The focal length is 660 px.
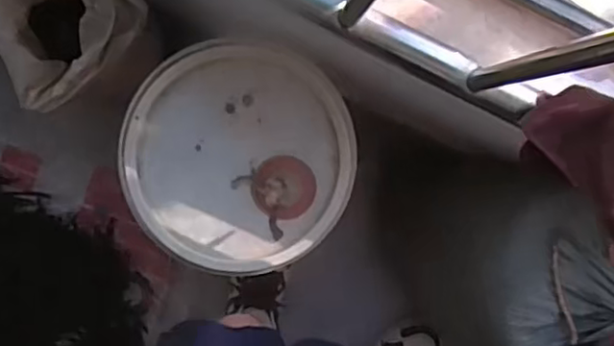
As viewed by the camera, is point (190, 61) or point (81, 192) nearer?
point (190, 61)

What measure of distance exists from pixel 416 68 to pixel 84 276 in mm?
854

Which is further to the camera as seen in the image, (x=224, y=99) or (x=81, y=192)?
(x=81, y=192)

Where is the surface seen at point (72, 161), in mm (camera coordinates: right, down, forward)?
(-445, -21, 1230)

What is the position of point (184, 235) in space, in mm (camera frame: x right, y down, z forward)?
(-162, 84, 868)

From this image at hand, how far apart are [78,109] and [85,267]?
11.67 inches

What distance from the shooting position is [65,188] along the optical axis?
122.2 cm

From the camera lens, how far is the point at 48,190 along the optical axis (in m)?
1.21

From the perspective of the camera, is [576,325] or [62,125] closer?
[576,325]

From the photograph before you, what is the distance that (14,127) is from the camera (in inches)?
46.91

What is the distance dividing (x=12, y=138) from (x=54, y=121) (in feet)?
0.27

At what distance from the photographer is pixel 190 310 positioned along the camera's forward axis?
3.922 ft

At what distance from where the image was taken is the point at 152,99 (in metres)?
0.86

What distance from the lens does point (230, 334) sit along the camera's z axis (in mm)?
657

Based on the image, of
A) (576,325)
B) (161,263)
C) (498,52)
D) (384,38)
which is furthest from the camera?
(161,263)

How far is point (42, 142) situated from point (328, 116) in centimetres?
62.3

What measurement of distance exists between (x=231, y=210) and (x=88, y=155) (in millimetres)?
491

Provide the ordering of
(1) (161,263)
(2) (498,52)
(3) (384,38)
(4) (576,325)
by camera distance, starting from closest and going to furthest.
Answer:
(3) (384,38) → (2) (498,52) → (4) (576,325) → (1) (161,263)

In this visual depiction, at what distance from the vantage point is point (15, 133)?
1194mm

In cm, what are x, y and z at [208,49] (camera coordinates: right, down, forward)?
(-13.1, -16.3, 86.1)

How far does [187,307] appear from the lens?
119.7cm

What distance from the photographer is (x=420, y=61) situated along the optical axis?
58.8 centimetres
